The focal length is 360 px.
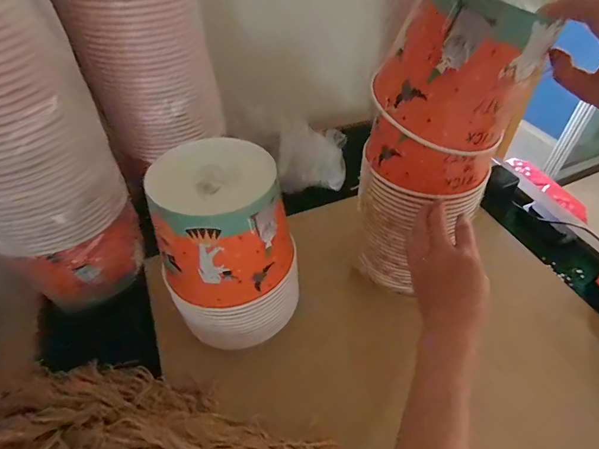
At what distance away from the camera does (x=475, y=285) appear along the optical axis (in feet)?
1.084

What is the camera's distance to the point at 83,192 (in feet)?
1.434

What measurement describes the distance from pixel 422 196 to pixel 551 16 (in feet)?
0.657

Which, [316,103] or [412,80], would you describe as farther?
[316,103]

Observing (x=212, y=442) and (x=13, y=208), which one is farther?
(x=13, y=208)

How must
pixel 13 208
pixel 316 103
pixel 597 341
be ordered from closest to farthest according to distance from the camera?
1. pixel 13 208
2. pixel 597 341
3. pixel 316 103

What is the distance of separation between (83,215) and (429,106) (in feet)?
1.332

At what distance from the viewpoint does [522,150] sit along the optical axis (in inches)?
73.94

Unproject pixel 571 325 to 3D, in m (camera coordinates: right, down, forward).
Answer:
(0.393, 0.146, 0.480)

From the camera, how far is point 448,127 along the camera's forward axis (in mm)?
345

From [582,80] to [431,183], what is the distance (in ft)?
0.541

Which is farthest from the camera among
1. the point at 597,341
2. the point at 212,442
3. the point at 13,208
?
the point at 597,341

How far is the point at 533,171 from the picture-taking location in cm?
97.3

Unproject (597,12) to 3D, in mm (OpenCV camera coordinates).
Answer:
(230, -164, 254)

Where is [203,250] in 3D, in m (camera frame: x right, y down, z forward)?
(-0.093, 0.025, 0.365)

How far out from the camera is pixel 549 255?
586mm

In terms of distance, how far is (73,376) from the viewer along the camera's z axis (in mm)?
429

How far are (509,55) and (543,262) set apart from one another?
424 millimetres

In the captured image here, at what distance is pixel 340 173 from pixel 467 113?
0.362 metres

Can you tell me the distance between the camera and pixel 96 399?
16.16 inches

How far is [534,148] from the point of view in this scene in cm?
184.1

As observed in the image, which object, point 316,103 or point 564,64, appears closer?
point 564,64

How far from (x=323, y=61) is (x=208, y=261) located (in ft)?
2.051
